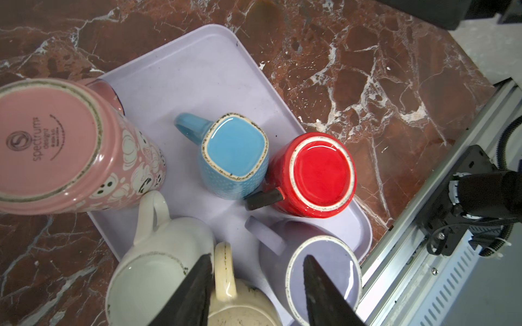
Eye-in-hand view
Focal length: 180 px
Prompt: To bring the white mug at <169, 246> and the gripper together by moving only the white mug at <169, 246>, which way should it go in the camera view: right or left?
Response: right

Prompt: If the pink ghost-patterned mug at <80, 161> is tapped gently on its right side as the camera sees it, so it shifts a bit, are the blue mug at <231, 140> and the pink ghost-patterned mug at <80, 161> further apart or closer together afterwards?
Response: further apart

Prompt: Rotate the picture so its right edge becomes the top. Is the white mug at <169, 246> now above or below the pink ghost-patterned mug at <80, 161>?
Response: above

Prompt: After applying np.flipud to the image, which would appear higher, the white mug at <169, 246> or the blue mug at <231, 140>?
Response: the white mug

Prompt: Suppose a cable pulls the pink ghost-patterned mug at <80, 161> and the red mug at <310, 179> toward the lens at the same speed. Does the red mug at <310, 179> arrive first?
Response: no

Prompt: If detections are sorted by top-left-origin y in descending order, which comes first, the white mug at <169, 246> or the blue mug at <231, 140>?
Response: the white mug

